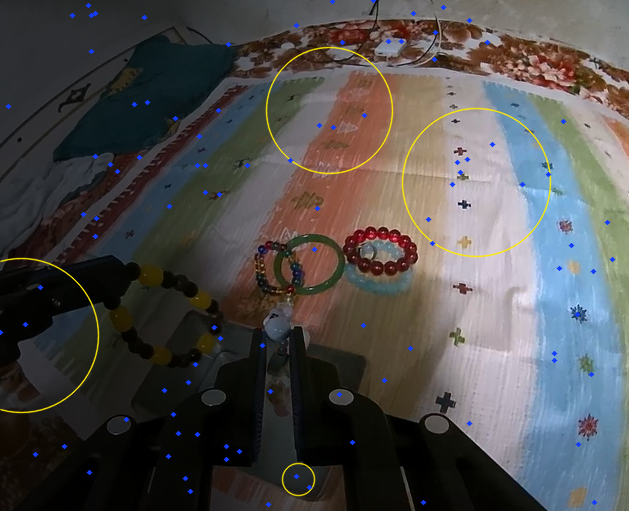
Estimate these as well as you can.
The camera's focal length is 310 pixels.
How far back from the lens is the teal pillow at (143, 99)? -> 65.4 centimetres
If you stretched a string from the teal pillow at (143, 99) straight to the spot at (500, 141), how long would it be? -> 82.7 centimetres
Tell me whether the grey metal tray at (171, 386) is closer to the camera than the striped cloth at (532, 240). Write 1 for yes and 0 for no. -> 1
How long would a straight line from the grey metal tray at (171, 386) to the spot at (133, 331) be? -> 7.5 centimetres
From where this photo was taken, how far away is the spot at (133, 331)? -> 13.7 centimetres
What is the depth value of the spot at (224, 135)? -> 57.1 centimetres
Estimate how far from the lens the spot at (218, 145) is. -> 54.5 centimetres
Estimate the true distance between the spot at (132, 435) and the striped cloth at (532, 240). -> 36.9 centimetres
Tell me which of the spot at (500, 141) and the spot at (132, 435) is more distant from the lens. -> the spot at (500, 141)
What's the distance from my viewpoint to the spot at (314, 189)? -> 39.6 centimetres
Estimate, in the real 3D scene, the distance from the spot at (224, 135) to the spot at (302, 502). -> 61.0 centimetres
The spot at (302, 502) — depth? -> 16.7 centimetres
